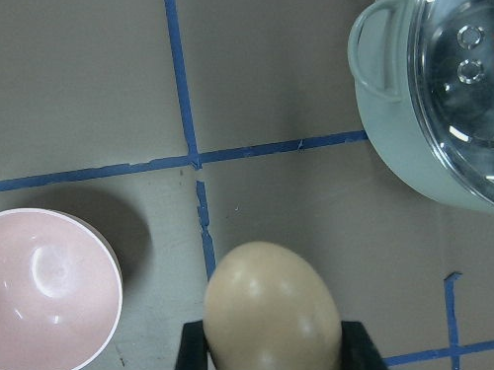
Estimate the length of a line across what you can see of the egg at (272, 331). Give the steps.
Real span ≈ 4.3 cm
Edges: (205, 331), (340, 331)
Apparent span = 340 − 205 = 135 px
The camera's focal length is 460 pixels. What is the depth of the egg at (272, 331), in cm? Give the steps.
Depth = focal length × real span / apparent span = 460 × 4.3 / 135 = 14.7 cm
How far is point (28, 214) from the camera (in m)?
0.391
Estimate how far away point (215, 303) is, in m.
0.146
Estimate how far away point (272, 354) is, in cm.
13.3
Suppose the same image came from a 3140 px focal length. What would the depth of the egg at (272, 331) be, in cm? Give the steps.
Depth = focal length × real span / apparent span = 3140 × 4.3 / 135 = 100.0 cm
